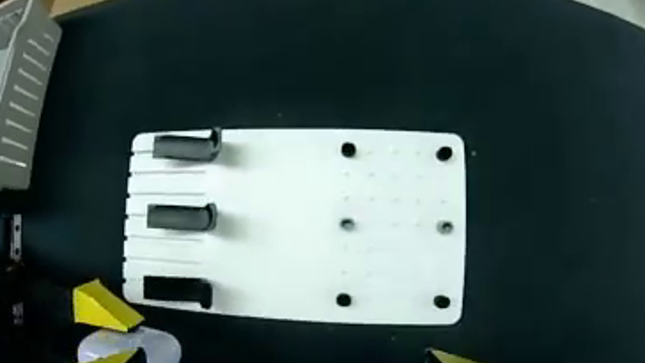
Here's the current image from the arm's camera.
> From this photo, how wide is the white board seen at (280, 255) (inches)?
6.2 in
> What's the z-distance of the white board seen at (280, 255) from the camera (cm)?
30.4 cm
